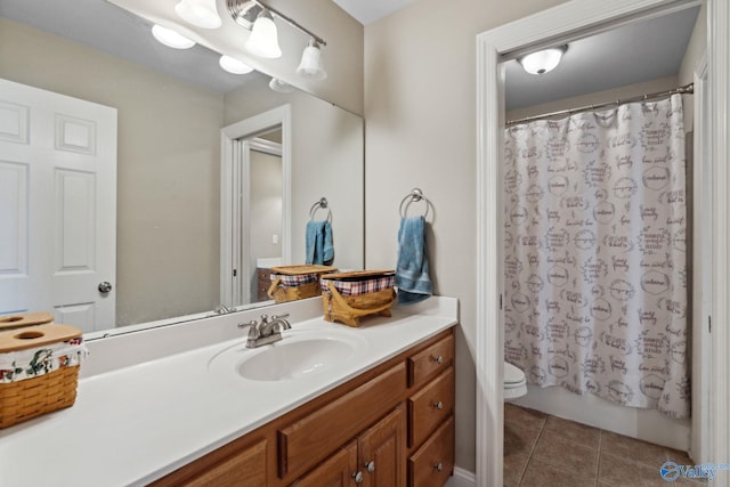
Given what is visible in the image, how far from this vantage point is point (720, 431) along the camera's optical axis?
108 centimetres

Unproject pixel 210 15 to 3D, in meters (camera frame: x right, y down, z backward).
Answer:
(-0.51, -0.76, -1.13)

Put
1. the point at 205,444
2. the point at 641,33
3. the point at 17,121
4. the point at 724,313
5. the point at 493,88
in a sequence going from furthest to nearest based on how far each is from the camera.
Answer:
the point at 641,33, the point at 493,88, the point at 724,313, the point at 17,121, the point at 205,444

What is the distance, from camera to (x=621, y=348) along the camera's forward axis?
80.9 inches

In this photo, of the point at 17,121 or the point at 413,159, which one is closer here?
the point at 17,121

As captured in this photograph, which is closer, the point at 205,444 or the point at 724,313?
the point at 205,444

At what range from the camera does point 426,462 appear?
1317 mm

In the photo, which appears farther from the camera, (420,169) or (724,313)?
(420,169)

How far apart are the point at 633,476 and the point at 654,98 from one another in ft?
7.11

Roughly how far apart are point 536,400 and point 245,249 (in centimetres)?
221

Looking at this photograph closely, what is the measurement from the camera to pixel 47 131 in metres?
0.89

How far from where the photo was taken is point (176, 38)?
44.4 inches

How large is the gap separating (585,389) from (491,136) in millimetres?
1768

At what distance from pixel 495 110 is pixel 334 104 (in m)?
0.77

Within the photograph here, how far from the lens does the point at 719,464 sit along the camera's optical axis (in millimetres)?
1081

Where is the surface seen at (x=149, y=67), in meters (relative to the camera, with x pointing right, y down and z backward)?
(-0.68, -0.56, -1.08)

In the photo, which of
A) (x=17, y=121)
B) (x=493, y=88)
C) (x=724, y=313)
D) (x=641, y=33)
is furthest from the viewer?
(x=641, y=33)

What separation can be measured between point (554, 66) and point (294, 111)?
1.63 meters

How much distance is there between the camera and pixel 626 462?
1810 mm

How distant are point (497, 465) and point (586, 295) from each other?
1241mm

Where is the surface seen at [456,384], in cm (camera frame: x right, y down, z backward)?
(42, 65, -157)

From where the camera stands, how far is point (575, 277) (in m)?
2.20

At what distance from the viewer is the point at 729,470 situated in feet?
3.45
